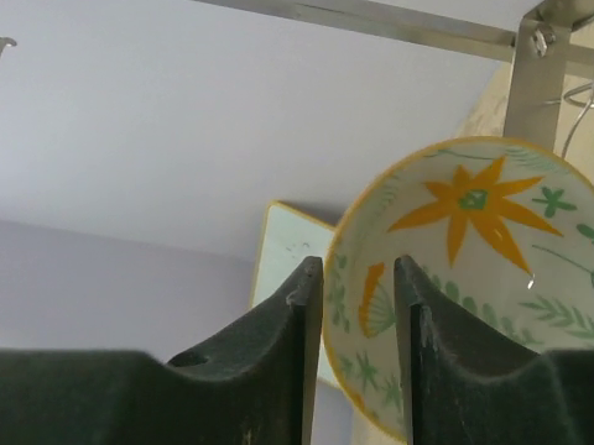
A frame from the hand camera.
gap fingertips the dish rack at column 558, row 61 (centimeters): 18
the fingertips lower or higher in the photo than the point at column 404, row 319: higher
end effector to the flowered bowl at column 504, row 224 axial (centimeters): 3
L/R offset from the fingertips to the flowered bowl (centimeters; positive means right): 5
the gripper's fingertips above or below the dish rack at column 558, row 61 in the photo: below
